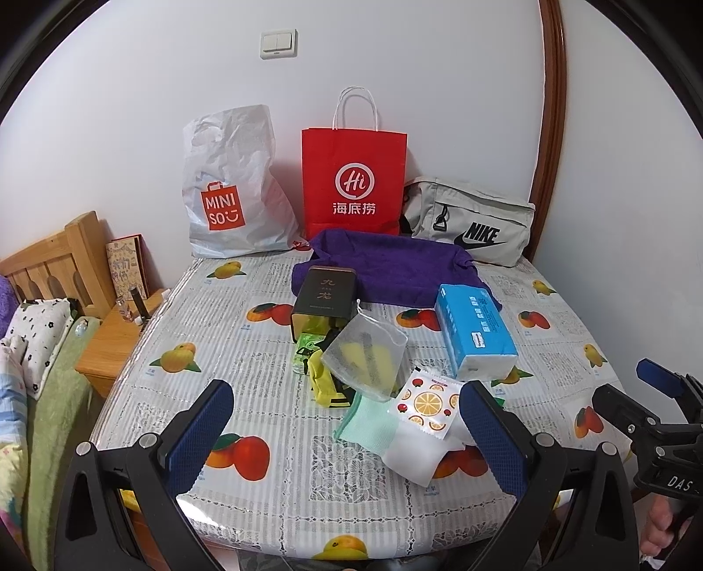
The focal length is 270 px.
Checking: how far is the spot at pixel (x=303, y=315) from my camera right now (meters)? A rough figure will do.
0.35 meters
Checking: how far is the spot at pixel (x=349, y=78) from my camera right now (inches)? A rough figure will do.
19 inches
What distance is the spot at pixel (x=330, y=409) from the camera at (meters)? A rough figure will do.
0.30 meters
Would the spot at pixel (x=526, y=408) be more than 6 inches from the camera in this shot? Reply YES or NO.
YES
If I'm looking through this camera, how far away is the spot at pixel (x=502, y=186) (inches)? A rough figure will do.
27 inches
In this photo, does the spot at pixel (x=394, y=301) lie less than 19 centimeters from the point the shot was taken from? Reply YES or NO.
NO
